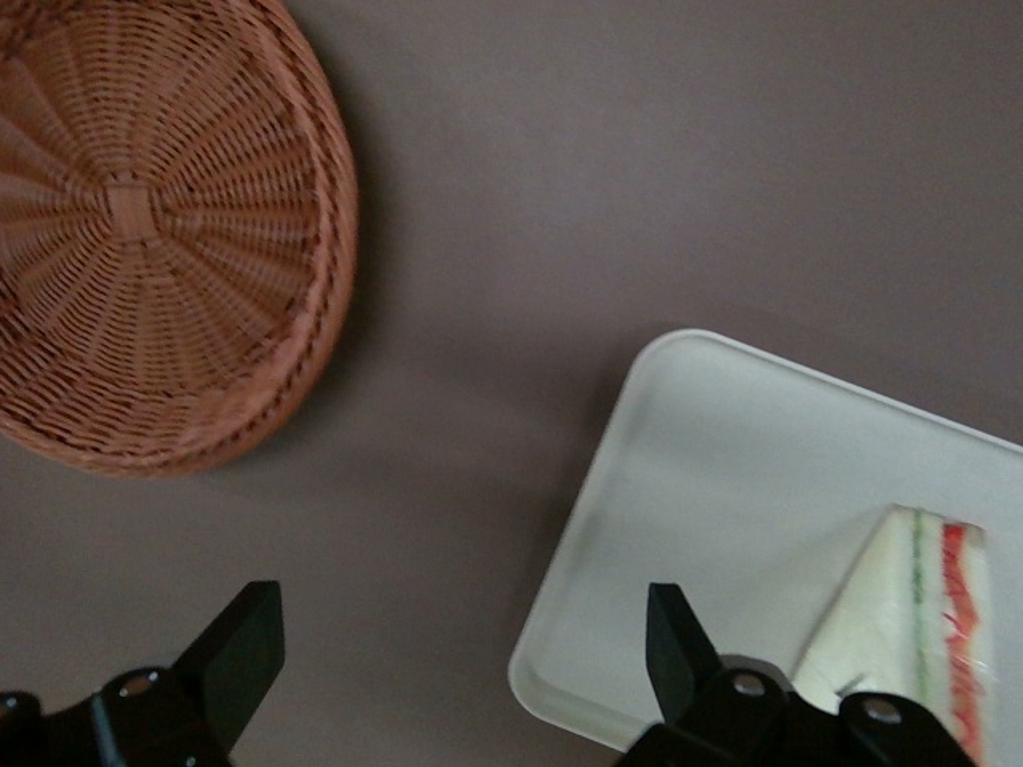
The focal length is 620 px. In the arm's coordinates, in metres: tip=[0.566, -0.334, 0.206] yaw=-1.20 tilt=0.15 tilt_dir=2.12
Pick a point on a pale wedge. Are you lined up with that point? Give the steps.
Pale wedge: at (894, 617)
Going straight down, the gripper lands at: (545, 415)
Gap right in the picture ≈ 0.181 m
Gap up in the picture ≈ -0.092 m
Picture right, in the arm's axes = (cos(yaw), sin(yaw)) = (cos(-1.20), sin(-1.20)) = (0.362, -0.932)
Picture up, in the arm's axes = (-sin(yaw), cos(yaw)) = (0.932, 0.362)
Move = gap right × picture right + gap up × picture up = 0.181 × (0.362, -0.932) + (-0.092) × (0.932, 0.362) = (-0.020, -0.202) m
Target = tip + move = (0.566, -0.334) + (-0.020, -0.202) = (0.546, -0.536) m
Distance to move = √((-0.020)² + (-0.202)²) = 0.203 m
Lined up (within 0.02 m)? 0.203 ≥ 0.02, so no
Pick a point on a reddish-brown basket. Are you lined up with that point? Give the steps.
Reddish-brown basket: at (144, 240)
Going straight down, the gripper lands at: (545, 415)
Gap right in the picture ≈ -0.229 m
Gap up in the picture ≈ 0.103 m
Picture right, in the arm's axes = (cos(yaw), sin(yaw)) = (cos(-1.20), sin(-1.20)) = (0.362, -0.932)
Picture up, in the arm's axes = (-sin(yaw), cos(yaw)) = (0.932, 0.362)
Move = gap right × picture right + gap up × picture up = -0.229 × (0.362, -0.932) + 0.103 × (0.932, 0.362) = (0.013, 0.251) m
Target = tip + move = (0.566, -0.334) + (0.013, 0.251) = (0.579, -0.083) m
Distance to move = √(0.013² + 0.251²) = 0.251 m
Lined up (within 0.02 m)? 0.251 ≥ 0.02, so no
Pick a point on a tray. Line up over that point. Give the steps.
Tray: at (702, 480)
Going straight down, the gripper lands at: (545, 415)
Gap right in the picture ≈ 0.090 m
Gap up in the picture ≈ -0.036 m
Picture right, in the arm's axes = (cos(yaw), sin(yaw)) = (cos(-1.20), sin(-1.20)) = (0.362, -0.932)
Picture up, in the arm's axes = (-sin(yaw), cos(yaw)) = (0.932, 0.362)
Move = gap right × picture right + gap up × picture up = 0.090 × (0.362, -0.932) + (-0.036) × (0.932, 0.362) = (-0.001, -0.097) m
Target = tip + move = (0.566, -0.334) + (-0.001, -0.097) = (0.565, -0.431) m
Distance to move = √((-0.001)² + (-0.097)²) = 0.097 m
Already lined up (within 0.02 m)? 0.097 ≥ 0.02, so no
